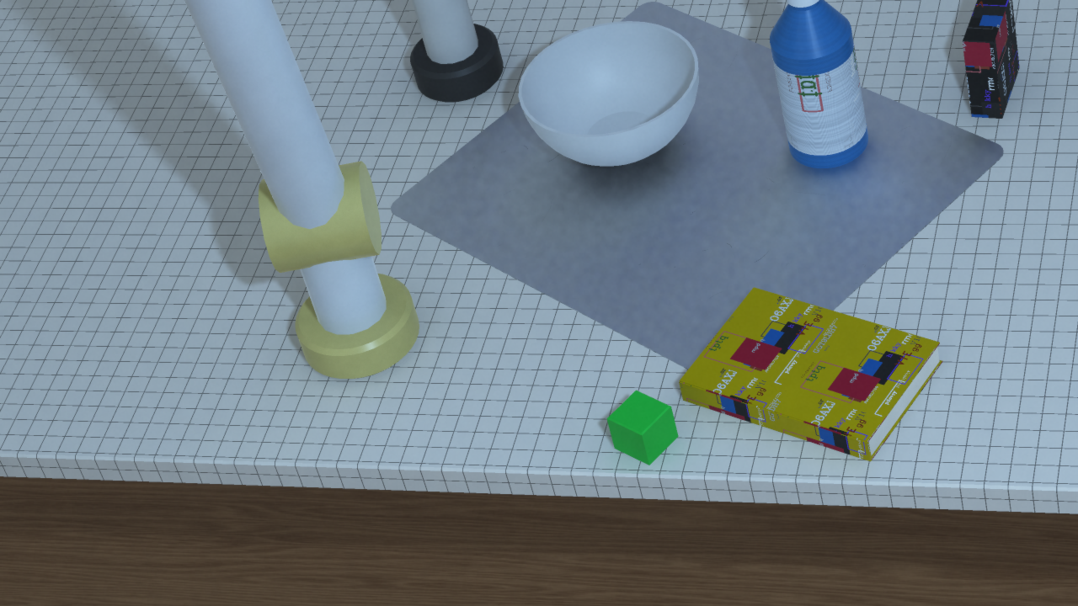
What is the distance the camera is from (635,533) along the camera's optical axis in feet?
9.762

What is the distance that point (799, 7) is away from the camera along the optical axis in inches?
90.27

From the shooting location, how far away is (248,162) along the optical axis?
8.387 feet

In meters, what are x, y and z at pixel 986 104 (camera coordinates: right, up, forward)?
(0.388, 0.172, 2.377)

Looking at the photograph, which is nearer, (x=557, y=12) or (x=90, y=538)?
(x=557, y=12)

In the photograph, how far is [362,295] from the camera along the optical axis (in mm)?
2276

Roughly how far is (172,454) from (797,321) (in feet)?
1.742

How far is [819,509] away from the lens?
9.666ft

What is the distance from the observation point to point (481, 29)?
257.5 cm

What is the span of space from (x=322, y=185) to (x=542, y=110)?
0.347 metres

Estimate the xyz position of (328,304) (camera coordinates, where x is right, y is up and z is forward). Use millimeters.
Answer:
(-175, -1, 2275)

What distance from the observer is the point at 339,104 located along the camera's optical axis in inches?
102.07

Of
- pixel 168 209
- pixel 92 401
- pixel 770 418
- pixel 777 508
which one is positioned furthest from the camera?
pixel 777 508

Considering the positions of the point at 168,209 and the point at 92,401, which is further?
the point at 168,209

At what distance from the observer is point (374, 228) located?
7.363 ft

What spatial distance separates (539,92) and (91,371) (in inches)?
18.54

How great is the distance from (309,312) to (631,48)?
402 millimetres
